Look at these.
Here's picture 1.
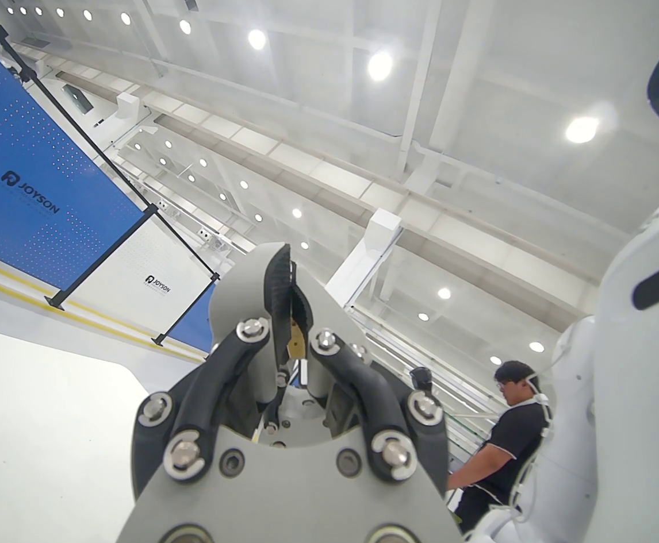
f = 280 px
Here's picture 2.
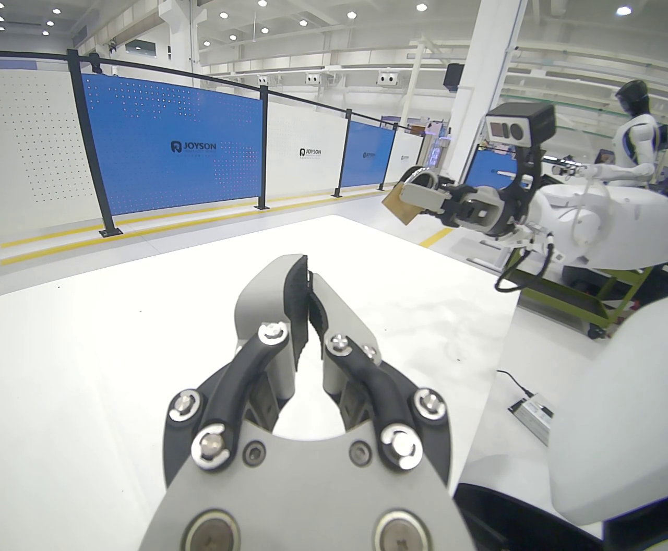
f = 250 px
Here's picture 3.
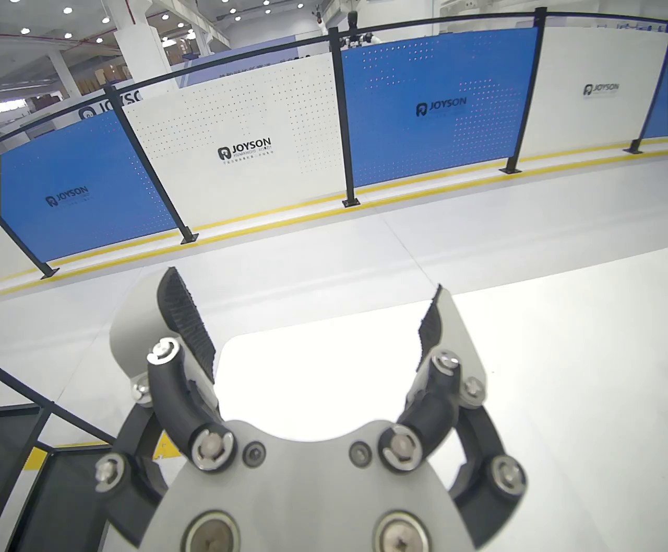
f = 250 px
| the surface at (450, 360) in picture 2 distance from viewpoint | 36 centimetres |
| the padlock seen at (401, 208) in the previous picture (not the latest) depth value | 30 centimetres |
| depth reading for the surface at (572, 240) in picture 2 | 30 centimetres |
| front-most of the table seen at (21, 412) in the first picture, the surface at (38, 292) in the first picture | The table seen at (21, 412) in the first picture |
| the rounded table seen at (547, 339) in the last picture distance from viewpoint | 37 centimetres |
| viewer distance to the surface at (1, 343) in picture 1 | 36 centimetres |
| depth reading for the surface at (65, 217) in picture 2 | 159 centimetres |
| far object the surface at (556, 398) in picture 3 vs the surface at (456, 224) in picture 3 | The surface at (456, 224) in picture 3 |
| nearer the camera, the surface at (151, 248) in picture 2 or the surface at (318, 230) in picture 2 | The surface at (318, 230) in picture 2 |
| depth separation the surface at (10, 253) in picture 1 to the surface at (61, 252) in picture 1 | 30 centimetres |
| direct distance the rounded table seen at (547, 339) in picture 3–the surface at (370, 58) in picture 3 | 192 centimetres |
